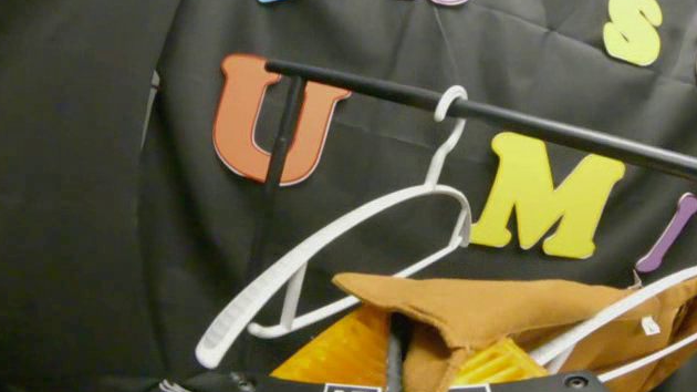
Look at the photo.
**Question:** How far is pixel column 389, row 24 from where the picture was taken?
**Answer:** Looks like 58.8 cm.

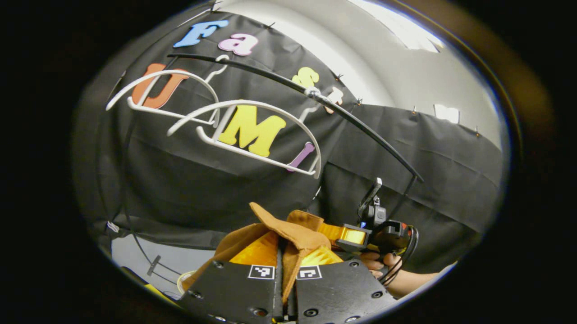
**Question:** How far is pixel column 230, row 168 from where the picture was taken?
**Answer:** Looks like 69.9 cm.

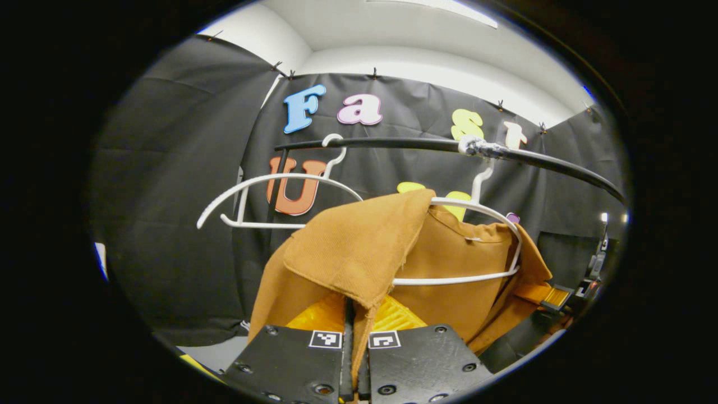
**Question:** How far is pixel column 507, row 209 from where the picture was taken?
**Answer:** Looks like 59.4 cm.

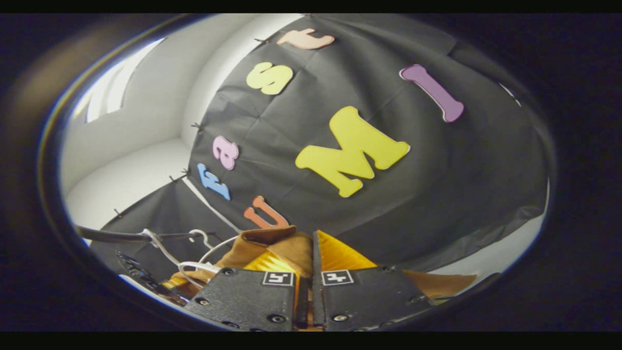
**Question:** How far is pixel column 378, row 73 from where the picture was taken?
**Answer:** Looks like 45.2 cm.

